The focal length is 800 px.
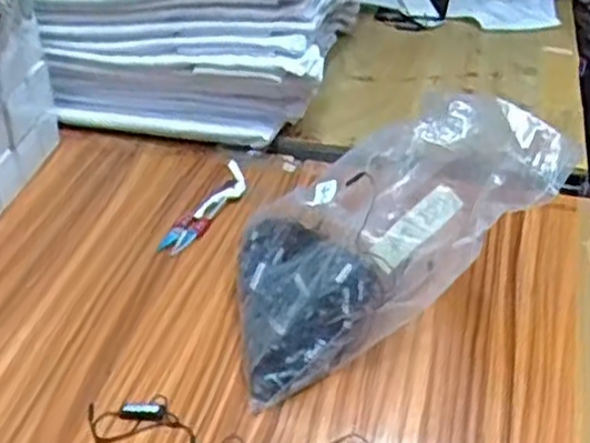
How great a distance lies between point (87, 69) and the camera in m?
0.752

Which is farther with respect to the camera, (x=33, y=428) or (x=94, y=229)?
(x=94, y=229)

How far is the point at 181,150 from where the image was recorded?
30.11 inches

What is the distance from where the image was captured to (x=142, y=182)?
733 mm

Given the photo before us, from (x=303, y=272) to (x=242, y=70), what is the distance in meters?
0.226

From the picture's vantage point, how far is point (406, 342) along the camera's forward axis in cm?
56.2

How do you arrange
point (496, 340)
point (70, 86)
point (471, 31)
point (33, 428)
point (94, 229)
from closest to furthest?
1. point (33, 428)
2. point (496, 340)
3. point (94, 229)
4. point (70, 86)
5. point (471, 31)

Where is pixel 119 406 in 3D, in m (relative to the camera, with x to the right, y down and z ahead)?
(-0.113, 0.119, 0.527)

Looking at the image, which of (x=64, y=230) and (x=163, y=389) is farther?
(x=64, y=230)

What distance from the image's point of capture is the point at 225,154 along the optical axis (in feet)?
2.511

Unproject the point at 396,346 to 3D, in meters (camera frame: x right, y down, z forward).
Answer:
(0.071, 0.088, 0.558)

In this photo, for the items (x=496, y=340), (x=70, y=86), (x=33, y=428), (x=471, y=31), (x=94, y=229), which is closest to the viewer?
(x=33, y=428)

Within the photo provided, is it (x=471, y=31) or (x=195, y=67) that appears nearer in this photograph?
(x=195, y=67)

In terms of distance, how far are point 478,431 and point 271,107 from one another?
36.8 cm

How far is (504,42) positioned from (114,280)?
0.574 meters

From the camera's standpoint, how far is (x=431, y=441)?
1.643 ft

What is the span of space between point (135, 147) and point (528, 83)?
0.432 meters

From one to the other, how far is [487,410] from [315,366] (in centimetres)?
11.8

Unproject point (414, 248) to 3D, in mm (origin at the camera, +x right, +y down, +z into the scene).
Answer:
(87, 20, 581)

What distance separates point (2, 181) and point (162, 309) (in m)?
0.203

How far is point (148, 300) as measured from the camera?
0.605 meters

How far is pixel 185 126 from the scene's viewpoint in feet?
2.550

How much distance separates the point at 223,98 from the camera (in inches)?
29.61
